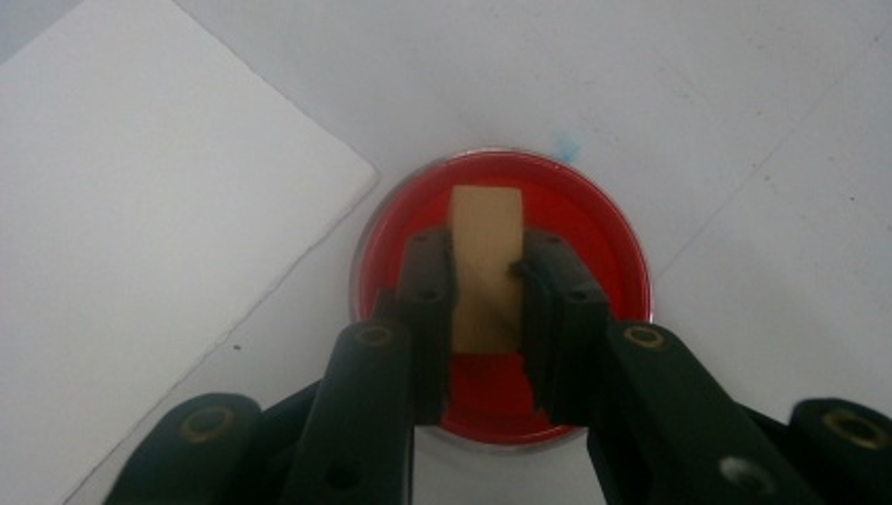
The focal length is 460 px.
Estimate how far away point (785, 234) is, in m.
0.142
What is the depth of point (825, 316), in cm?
13.8
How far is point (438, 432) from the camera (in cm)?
12.2
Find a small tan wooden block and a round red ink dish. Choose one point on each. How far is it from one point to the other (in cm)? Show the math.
Small tan wooden block: pixel (484, 207), depth ~ 9.3 cm
Round red ink dish: pixel (493, 417), depth ~ 11.1 cm
Gap across the image ~ 4.9 cm
Depth gap = 11.1 - 9.3 = 1.8 cm
Total distance = sqrt(gap across the image**2 + depth gap**2) = sqrt(4.9**2 + 1.8**2) = 5.2 cm
